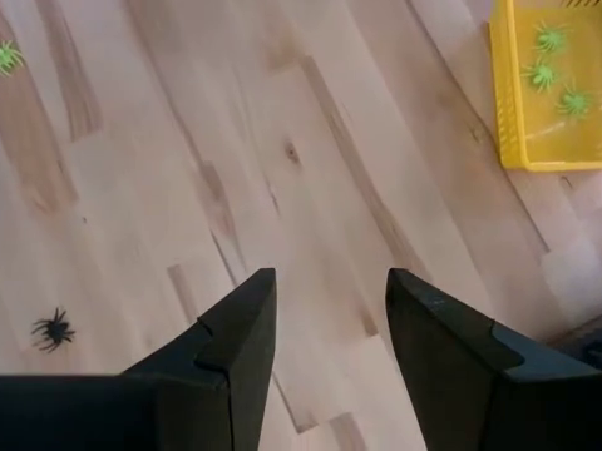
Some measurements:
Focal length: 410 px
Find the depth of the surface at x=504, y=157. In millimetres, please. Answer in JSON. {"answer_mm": 306}
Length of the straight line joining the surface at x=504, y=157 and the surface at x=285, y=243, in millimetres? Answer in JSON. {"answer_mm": 178}
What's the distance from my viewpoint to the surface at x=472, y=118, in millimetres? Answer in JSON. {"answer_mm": 324}
